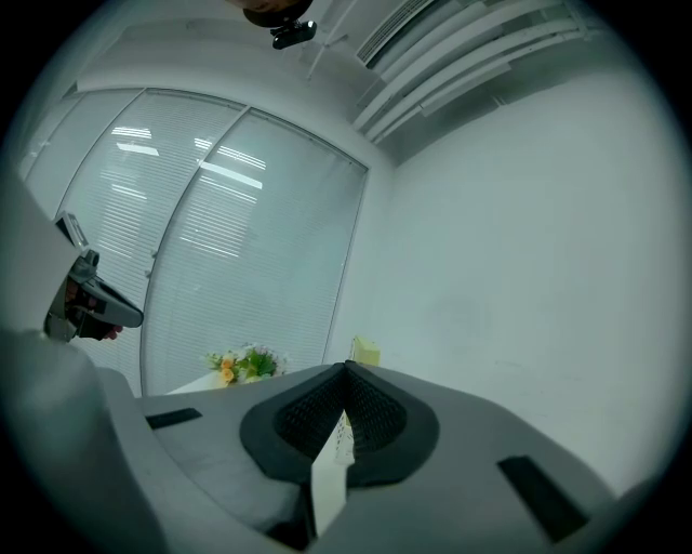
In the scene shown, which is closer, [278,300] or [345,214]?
[278,300]

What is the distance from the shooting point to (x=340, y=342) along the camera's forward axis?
3.435ft

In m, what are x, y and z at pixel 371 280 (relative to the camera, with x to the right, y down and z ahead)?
(0.189, 0.020, 1.217)

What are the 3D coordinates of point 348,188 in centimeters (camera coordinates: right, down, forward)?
(2.0, -72.1, 122.3)

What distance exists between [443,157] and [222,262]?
171.2 cm

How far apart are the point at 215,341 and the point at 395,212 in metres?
1.564

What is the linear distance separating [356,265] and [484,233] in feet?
2.653

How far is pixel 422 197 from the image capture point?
43.30 inches

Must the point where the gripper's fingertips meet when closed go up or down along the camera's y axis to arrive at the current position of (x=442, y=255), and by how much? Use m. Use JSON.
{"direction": "up", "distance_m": 0.177}

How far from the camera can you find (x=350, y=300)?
111.3cm

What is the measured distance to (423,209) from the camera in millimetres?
1052

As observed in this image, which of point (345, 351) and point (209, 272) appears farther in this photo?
point (345, 351)

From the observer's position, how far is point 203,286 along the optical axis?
705 millimetres

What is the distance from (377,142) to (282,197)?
1.228 metres

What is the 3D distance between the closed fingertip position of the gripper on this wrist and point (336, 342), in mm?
1002

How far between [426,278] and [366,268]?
0.454 metres

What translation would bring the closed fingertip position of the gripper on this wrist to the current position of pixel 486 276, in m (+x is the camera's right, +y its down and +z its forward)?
(0.632, -0.060, 0.494)

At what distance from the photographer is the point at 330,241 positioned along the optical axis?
1.106 meters

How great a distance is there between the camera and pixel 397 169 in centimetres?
151.0

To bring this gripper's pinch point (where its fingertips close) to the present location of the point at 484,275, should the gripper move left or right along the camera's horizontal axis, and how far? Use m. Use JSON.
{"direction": "right", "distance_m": 0.631}

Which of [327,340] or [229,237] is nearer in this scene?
[229,237]

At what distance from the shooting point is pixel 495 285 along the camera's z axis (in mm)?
552

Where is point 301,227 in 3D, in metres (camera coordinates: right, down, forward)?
(-0.291, -0.325, 1.009)

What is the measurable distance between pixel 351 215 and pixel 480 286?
970 mm

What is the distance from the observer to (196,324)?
2.189 ft
